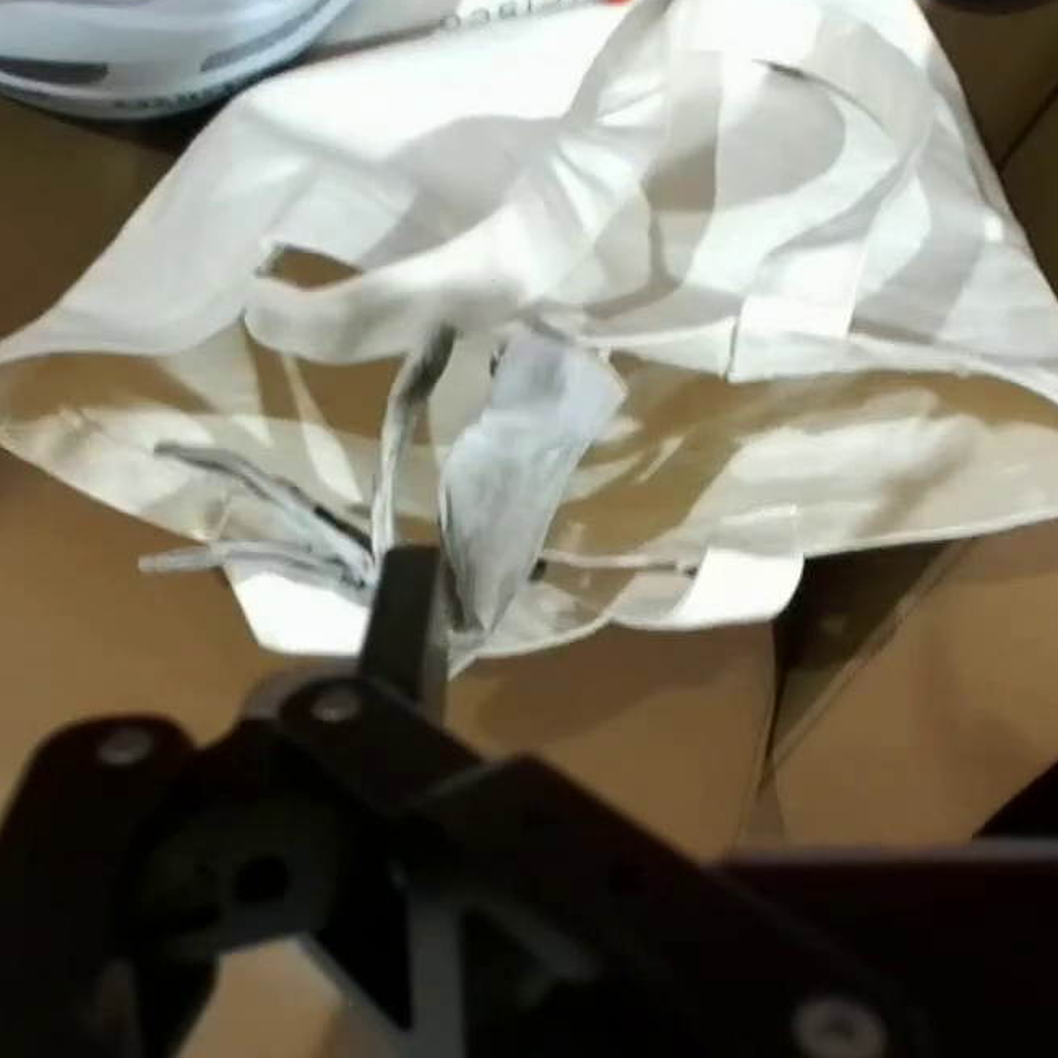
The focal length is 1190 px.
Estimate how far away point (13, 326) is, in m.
0.48
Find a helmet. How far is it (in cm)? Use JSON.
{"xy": [114, 0], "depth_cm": 47.2}
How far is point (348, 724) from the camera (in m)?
0.11
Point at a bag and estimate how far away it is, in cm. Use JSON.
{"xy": [568, 301], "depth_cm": 37.0}
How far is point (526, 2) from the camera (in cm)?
55.8
